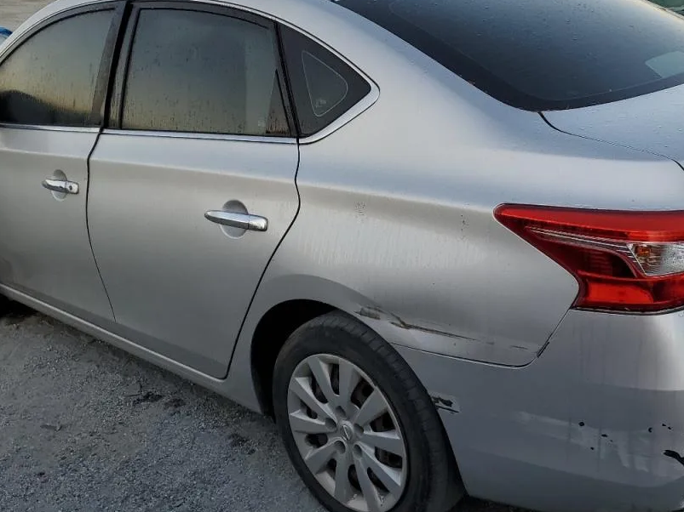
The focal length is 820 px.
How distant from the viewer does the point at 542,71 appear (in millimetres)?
2213

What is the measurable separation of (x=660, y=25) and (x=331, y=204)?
1.39 meters

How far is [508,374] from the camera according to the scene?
1.88 metres

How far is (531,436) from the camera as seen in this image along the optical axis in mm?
1911

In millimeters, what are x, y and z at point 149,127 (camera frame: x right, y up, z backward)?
(-662, 447, -2859)

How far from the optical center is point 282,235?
233 centimetres

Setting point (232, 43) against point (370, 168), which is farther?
point (232, 43)

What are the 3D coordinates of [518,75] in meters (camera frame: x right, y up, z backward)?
(0.48, 0.49, -2.17)

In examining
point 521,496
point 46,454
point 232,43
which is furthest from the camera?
point 46,454

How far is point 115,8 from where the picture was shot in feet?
10.1

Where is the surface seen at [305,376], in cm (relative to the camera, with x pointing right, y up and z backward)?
(-11, -36, -246)

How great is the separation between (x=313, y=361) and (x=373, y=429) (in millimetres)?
263

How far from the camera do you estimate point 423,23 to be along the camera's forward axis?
7.73 feet

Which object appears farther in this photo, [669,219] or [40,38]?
[40,38]

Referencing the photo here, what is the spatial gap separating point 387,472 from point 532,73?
3.86 feet

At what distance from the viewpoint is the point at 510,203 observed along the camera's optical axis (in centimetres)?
181

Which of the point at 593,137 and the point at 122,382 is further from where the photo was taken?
the point at 122,382

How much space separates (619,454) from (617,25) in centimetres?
147

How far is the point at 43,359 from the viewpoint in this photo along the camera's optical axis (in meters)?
3.93

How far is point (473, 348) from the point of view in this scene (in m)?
1.92

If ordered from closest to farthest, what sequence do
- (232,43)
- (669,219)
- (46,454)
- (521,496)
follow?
(669,219)
(521,496)
(232,43)
(46,454)

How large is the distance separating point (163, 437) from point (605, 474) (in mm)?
1857

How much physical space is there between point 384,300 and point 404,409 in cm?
30
